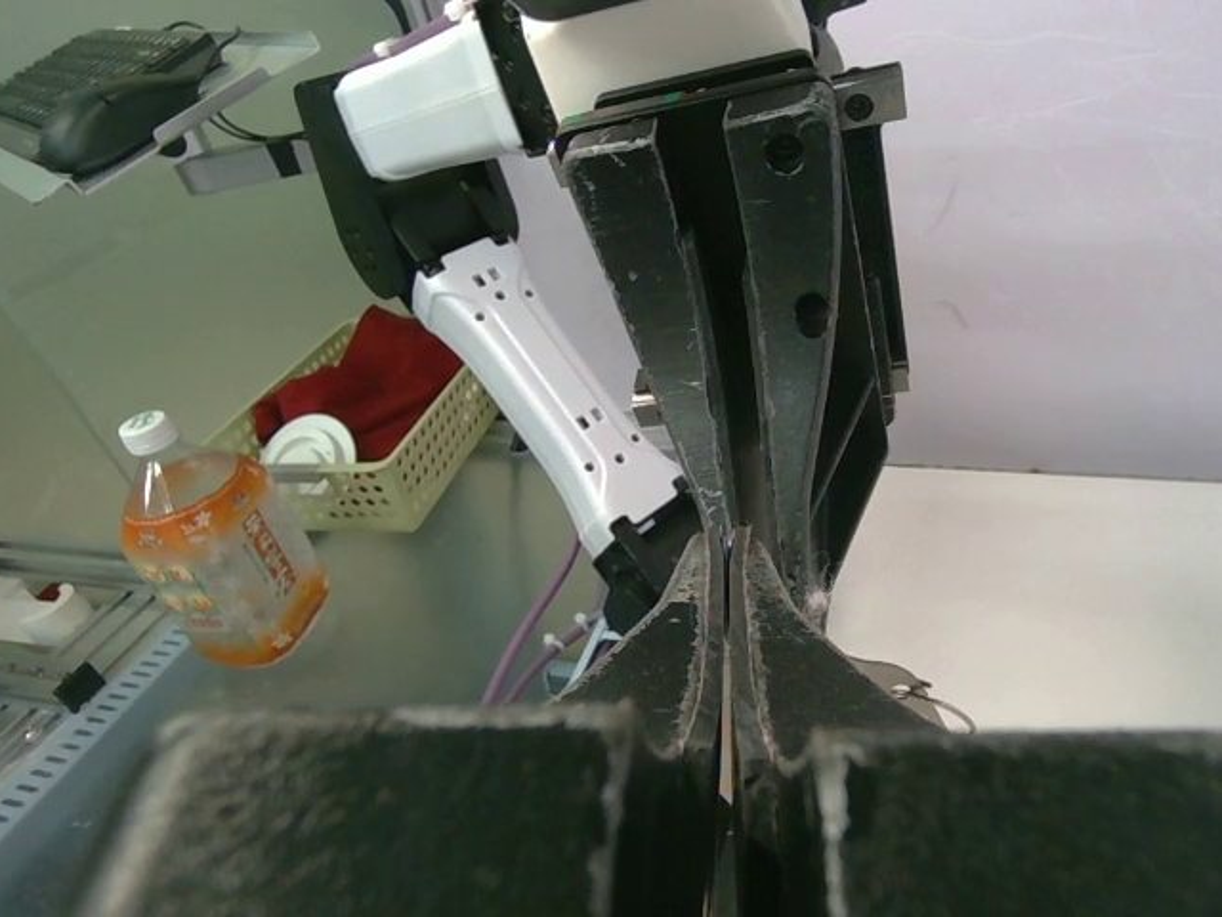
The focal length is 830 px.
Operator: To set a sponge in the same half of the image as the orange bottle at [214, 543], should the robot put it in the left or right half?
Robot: Left.
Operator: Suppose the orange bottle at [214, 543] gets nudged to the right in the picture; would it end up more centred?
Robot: Yes.
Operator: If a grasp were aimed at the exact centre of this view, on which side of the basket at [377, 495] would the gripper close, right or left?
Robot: Right.
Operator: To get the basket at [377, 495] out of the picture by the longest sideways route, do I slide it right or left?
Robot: Right.
